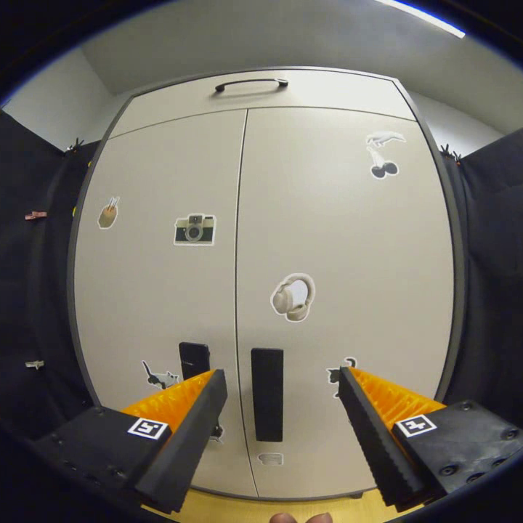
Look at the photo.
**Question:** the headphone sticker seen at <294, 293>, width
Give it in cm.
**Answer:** Maybe 4.1 centimeters.

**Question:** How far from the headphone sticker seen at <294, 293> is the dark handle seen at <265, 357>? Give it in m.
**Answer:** Approximately 0.083 meters.

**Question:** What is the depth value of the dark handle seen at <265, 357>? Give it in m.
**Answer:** 0.227 meters, roughly.

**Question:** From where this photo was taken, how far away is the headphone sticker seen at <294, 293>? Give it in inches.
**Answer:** The depth is 9.3 inches.

